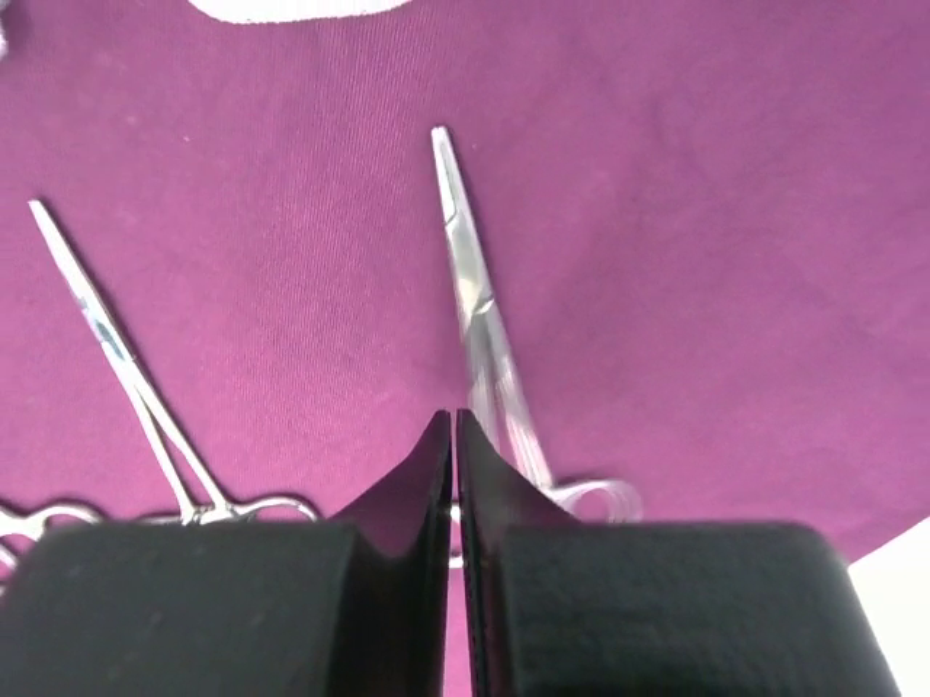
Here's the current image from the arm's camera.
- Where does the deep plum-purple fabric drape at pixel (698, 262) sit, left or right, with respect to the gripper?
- Right
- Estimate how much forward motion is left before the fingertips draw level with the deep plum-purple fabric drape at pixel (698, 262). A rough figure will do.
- About 3 centimeters
